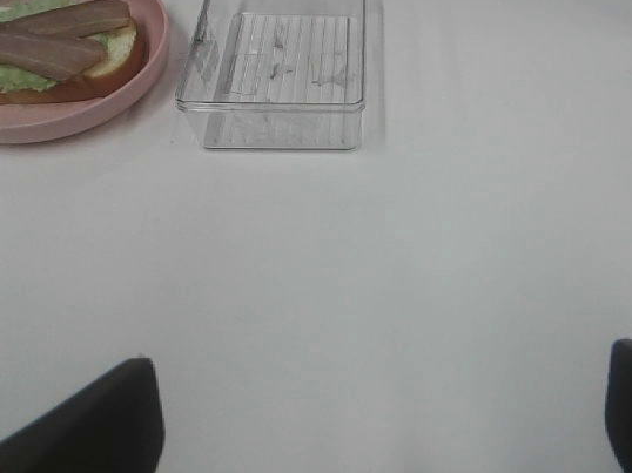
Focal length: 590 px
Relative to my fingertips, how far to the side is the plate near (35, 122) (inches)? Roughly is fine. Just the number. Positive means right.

-9

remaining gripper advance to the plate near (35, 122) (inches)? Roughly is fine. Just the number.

13

